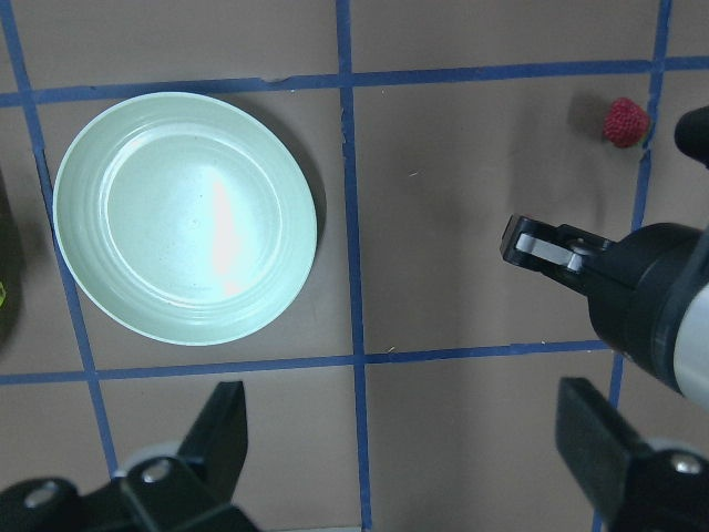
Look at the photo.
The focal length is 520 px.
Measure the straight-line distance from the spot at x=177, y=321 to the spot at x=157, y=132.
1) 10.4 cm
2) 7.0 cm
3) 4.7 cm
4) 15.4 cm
4

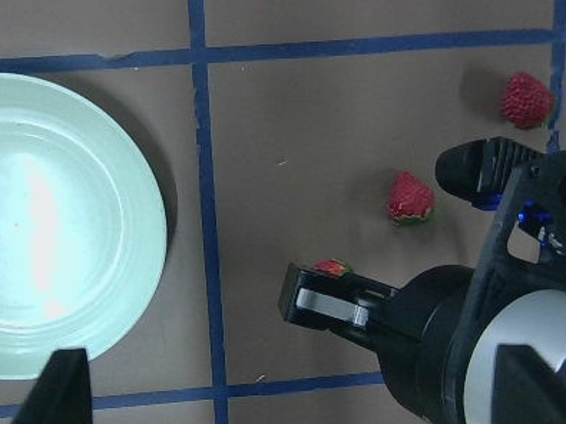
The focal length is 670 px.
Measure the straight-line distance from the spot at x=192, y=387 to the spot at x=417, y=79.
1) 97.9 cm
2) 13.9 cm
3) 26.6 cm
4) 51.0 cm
3

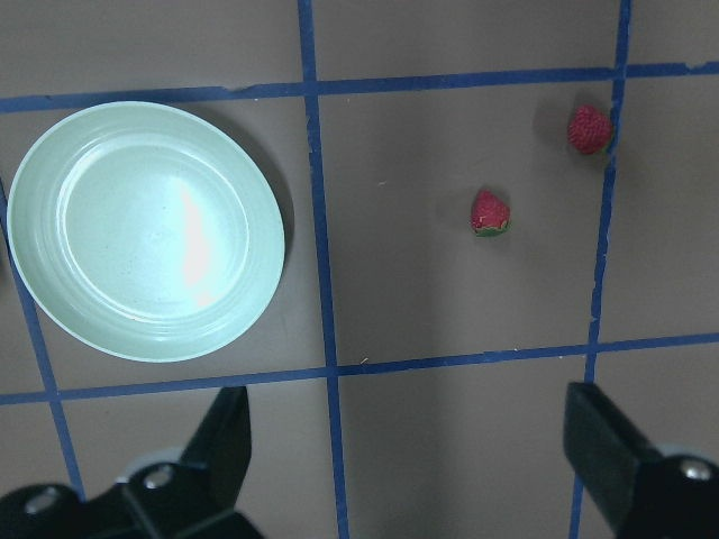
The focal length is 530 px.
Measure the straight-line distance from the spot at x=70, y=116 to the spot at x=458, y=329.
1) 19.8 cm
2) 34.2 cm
2

